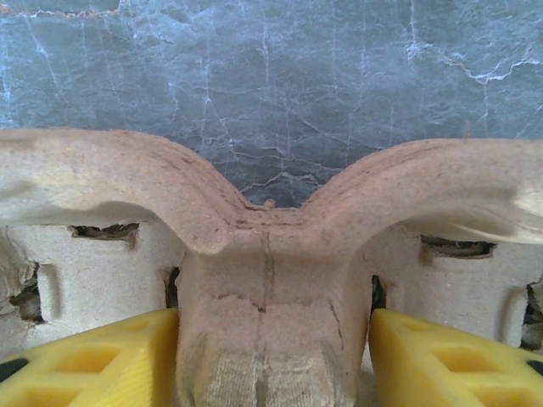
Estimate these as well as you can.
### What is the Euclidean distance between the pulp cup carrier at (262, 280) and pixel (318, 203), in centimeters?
About 2.0 centimeters, straight-line.

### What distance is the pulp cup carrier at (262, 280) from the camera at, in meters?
Approximately 0.068 meters.

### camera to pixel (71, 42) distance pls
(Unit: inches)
Close to 4.7 inches.

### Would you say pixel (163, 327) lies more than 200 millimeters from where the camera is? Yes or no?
No

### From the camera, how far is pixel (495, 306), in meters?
It's 0.100 meters away.

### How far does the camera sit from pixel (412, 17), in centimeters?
Around 11.0 centimeters.

